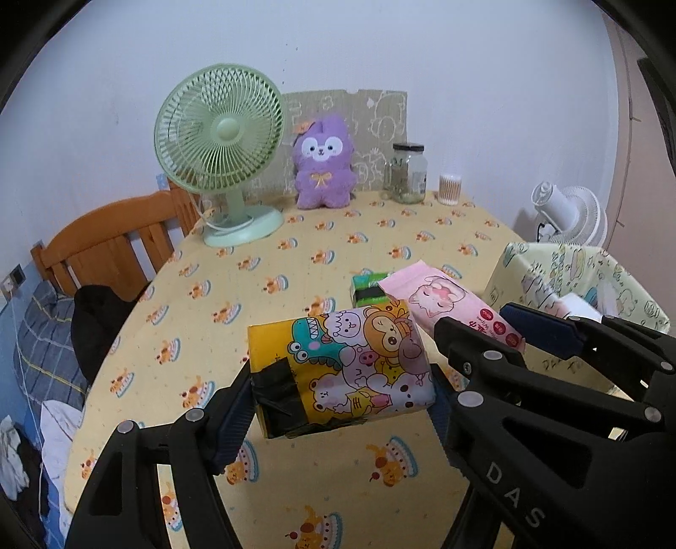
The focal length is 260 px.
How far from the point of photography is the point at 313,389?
9.7 cm

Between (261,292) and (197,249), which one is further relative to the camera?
(197,249)

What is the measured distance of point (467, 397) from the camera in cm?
5.9

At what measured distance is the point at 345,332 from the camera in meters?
0.11

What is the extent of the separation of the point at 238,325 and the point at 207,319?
0.05m

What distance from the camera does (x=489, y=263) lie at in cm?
35.5

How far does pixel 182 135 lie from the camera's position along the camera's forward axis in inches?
10.56

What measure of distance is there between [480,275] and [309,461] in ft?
1.03

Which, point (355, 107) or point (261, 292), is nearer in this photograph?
point (261, 292)

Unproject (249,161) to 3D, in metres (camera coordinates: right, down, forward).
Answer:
(-0.147, -0.216, 0.360)

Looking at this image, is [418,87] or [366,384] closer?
[366,384]

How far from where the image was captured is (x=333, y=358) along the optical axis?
0.10 m

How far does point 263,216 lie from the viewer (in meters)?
0.49

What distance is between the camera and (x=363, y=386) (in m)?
0.10

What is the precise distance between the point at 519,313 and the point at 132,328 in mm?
425

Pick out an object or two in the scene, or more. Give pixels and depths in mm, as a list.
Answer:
- pink wipes pack [448, 300]: 138 mm
- yellow cartoon tissue pack [342, 368]: 101 mm
- table [296, 270]: 365 mm

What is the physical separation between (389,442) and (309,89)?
2.236ft

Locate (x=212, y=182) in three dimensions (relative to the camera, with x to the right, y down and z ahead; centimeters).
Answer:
(-19.9, -17.6, 34.1)
